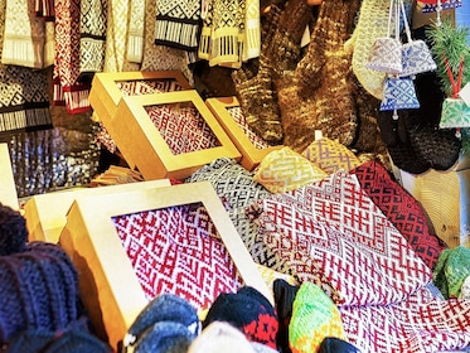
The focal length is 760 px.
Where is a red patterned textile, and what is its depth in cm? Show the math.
Position in the image: (342, 242)
Endpoints: (262, 199), (418, 288)
Apparent size = sqrt((418 - 262)^2 + (288 - 199)^2) = 180 px
Actual size ≈ 29.7 cm
Distance from the camera = focal length * actual size / apparent size = 760 * 29.7 / 180 = 125.4 cm
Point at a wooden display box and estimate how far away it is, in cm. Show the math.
Position in the image: (115, 262)
Endpoints: (80, 270), (231, 222)
Apparent size = sqrt((231 - 80)^2 + (270 - 222)^2) = 158 px
Actual size ≈ 21.3 cm
Distance from the camera = focal length * actual size / apparent size = 760 * 21.3 / 158 = 102.5 cm
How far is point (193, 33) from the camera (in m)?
1.78
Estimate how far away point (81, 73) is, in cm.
187.9
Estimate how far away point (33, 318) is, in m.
0.84
